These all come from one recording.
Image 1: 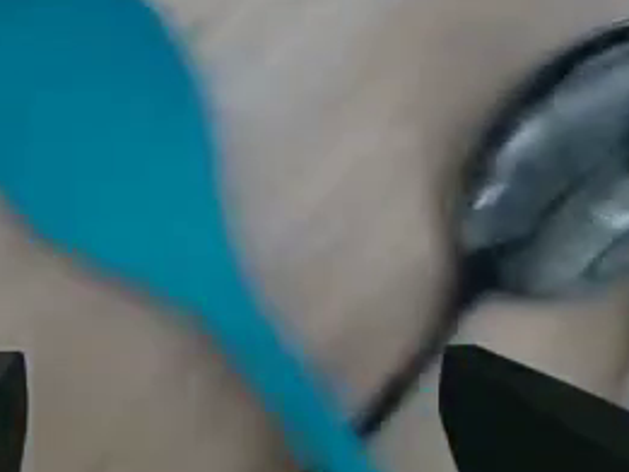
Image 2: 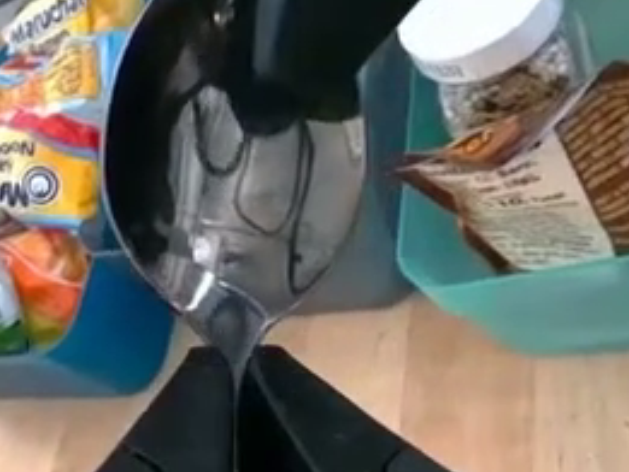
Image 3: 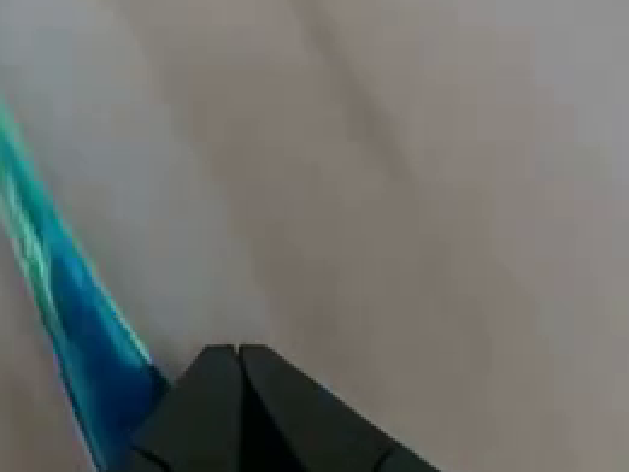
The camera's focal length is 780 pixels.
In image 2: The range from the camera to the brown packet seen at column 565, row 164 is 20.9 cm.
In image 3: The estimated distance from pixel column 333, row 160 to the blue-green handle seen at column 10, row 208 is 3.9 cm.
